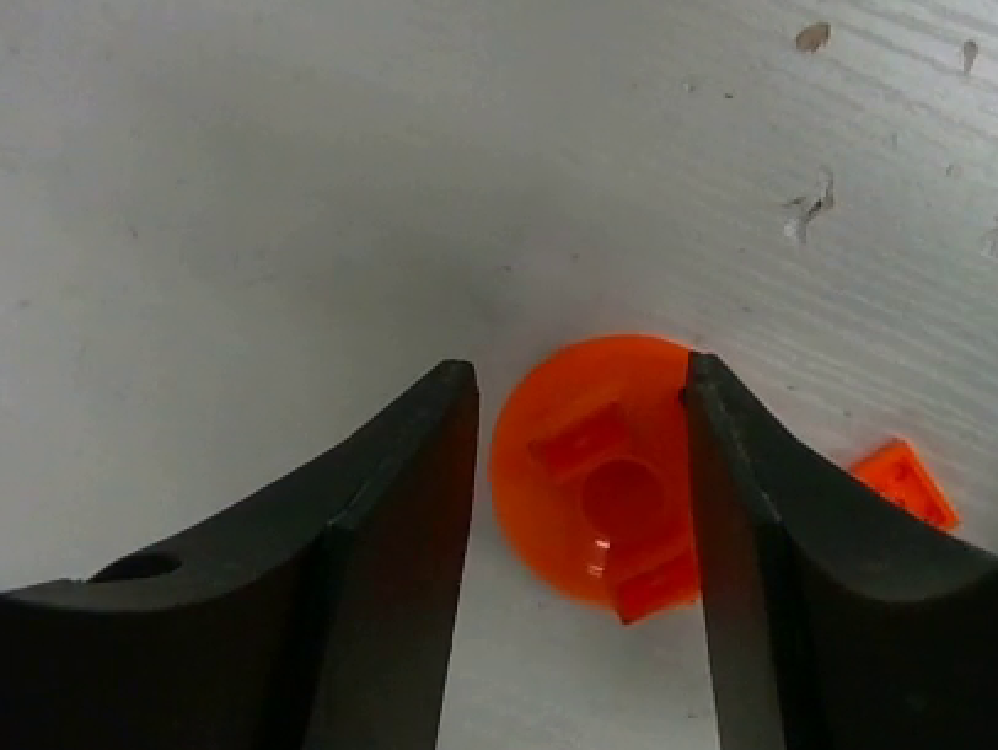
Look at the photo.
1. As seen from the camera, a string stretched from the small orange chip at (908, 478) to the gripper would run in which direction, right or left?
left
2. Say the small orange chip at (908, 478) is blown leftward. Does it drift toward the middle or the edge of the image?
the middle
